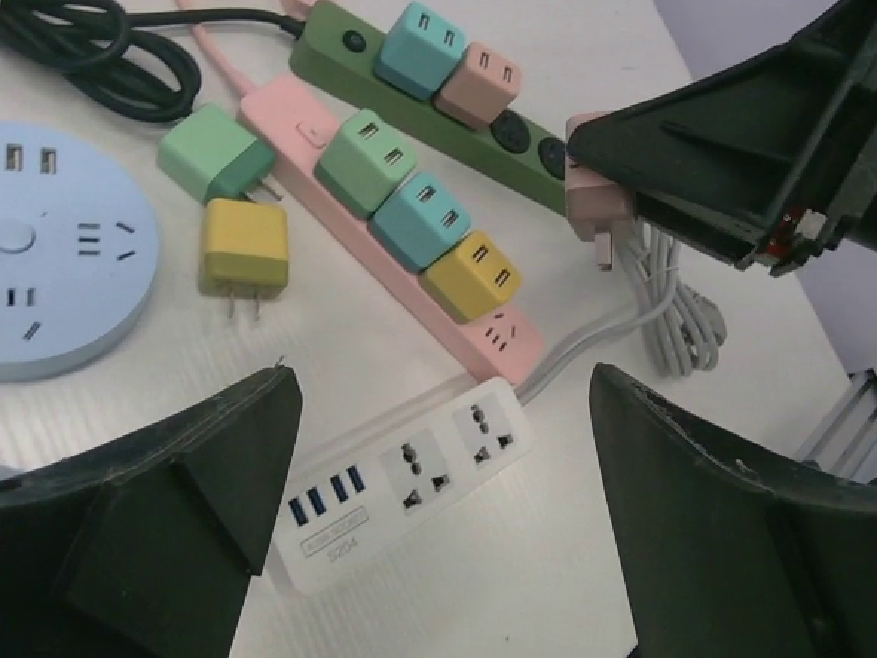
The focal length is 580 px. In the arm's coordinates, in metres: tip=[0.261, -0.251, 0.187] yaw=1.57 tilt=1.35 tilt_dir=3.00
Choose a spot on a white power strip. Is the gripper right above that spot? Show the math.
White power strip: at (367, 495)
Going straight down, the gripper lands at: (259, 460)
Error right in the picture ≈ 0.047 m
Error up in the picture ≈ -0.015 m
Picture right, in the arm's axes = (cos(yaw), sin(yaw)) = (cos(1.57), sin(1.57)) = (0.001, 1.000)
Picture up, in the arm's axes = (-sin(yaw), cos(yaw)) = (-1.000, 0.001)
Move = error right × picture right + error up × picture up = 0.047 × (0.001, 1.000) + (-0.015) × (-1.000, 0.001) = (0.015, 0.047) m
Target = tip + move = (0.261, -0.251) + (0.015, 0.047) = (0.276, -0.204) m
Length of the move = √(0.015² + 0.047²) = 0.049 m
Lined up (within 0.02 m)? 0.049 ≥ 0.02, so no
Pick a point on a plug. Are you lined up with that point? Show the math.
Plug: at (419, 52)
Going straight down, the gripper lands at: (259, 460)
Error right in the picture ≈ 0.040 m
Error up in the picture ≈ 0.232 m
Picture right, in the arm's axes = (cos(yaw), sin(yaw)) = (cos(1.57), sin(1.57)) = (0.001, 1.000)
Picture up, in the arm's axes = (-sin(yaw), cos(yaw)) = (-1.000, 0.001)
Move = error right × picture right + error up × picture up = 0.040 × (0.001, 1.000) + 0.232 × (-1.000, 0.001) = (-0.232, 0.040) m
Target = tip + move = (0.261, -0.251) + (-0.232, 0.040) = (0.029, -0.211) m
Length of the move = √((-0.232)² + 0.040²) = 0.235 m
Lined up (within 0.02 m)? 0.235 ≥ 0.02, so no
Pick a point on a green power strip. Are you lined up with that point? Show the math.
Green power strip: at (512, 152)
Going straight down, the gripper lands at: (259, 460)
Error right in the picture ≈ 0.136 m
Error up in the picture ≈ 0.227 m
Picture right, in the arm's axes = (cos(yaw), sin(yaw)) = (cos(1.57), sin(1.57)) = (0.001, 1.000)
Picture up, in the arm's axes = (-sin(yaw), cos(yaw)) = (-1.000, 0.001)
Move = error right × picture right + error up × picture up = 0.136 × (0.001, 1.000) + 0.227 × (-1.000, 0.001) = (-0.227, 0.136) m
Target = tip + move = (0.261, -0.251) + (-0.227, 0.136) = (0.034, -0.115) m
Length of the move = √((-0.227)² + 0.136²) = 0.265 m
Lined up (within 0.02 m)? 0.265 ≥ 0.02, so no
